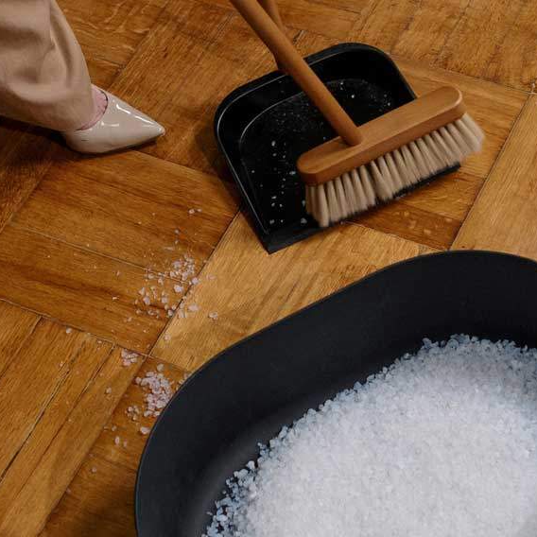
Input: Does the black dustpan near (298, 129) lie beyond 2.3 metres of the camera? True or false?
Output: False.
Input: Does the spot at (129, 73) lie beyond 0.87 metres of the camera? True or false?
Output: True.
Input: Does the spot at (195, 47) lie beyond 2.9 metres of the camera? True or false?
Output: False.
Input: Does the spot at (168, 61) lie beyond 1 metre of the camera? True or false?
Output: True.
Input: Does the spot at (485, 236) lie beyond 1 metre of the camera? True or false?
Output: True.
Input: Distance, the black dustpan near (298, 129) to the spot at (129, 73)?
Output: That's roughly 23.9 centimetres.
